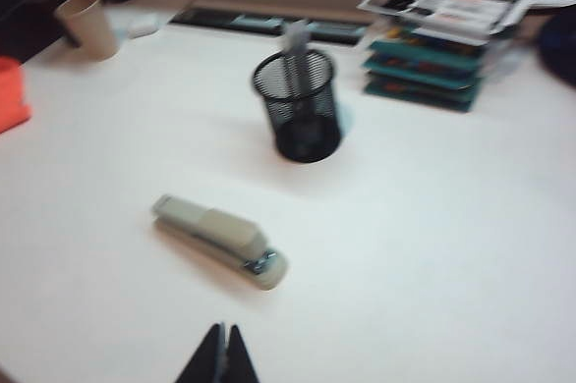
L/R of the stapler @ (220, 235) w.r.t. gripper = left
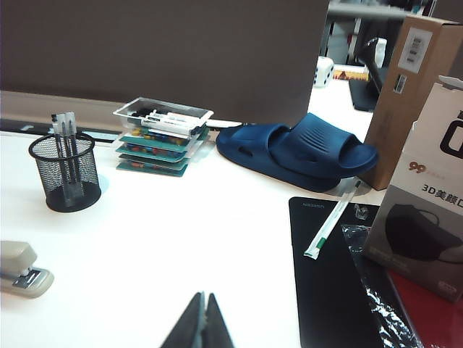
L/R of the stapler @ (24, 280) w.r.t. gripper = left
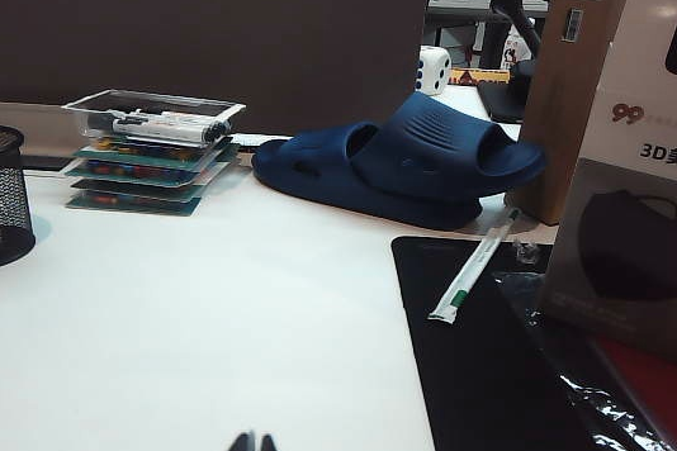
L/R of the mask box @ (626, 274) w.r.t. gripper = right
